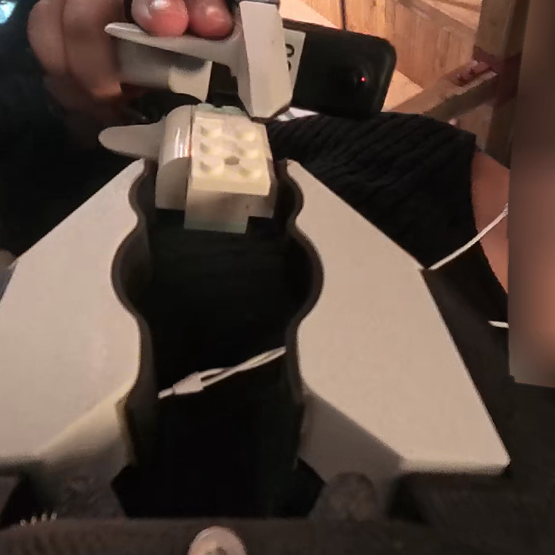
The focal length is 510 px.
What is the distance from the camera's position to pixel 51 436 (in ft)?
0.21

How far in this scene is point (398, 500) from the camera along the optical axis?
7.0 centimetres

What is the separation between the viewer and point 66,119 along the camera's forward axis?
0.25 meters

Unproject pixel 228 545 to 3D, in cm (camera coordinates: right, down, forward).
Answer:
(-0.6, 2.7, 5.5)

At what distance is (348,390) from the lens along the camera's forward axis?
0.249 feet

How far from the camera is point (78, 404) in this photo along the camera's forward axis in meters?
0.07

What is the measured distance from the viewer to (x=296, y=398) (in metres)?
0.08

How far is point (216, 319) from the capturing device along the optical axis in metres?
0.25

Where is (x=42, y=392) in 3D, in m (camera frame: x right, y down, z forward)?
(-0.033, 0.016, 0.070)

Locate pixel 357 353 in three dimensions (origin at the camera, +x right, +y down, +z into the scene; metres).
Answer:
(0.011, 0.011, 0.081)

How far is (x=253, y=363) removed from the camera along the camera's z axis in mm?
241

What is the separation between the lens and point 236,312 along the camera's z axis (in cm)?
25.4
